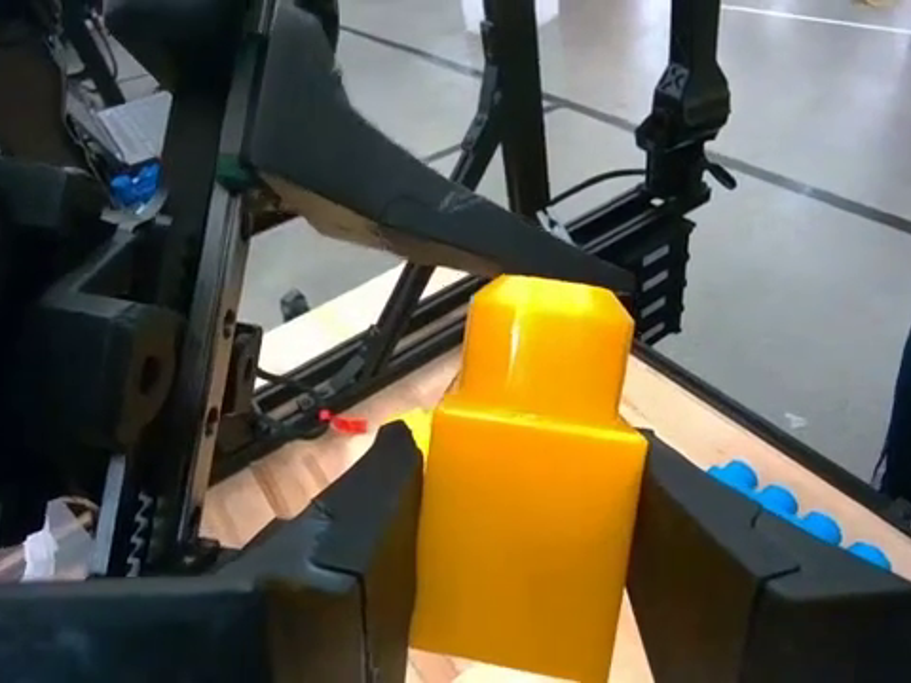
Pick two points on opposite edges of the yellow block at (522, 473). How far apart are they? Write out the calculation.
Actual span ≈ 3.0 cm
Edges: (429, 458), (637, 492)
Span in the image = √((637 - 429)² + (492 - 458)²) = 211 px
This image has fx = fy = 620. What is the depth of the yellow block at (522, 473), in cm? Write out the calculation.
Distance = focal length × actual span / span in the image = 620 × 3.0 / 211 = 8.8 cm
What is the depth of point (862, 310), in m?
1.81
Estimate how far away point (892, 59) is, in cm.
305.7
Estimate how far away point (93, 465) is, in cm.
10.5
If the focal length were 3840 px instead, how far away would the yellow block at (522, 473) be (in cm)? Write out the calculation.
Distance = focal length × actual span / span in the image = 3840 × 3.0 / 211 = 54.6 cm
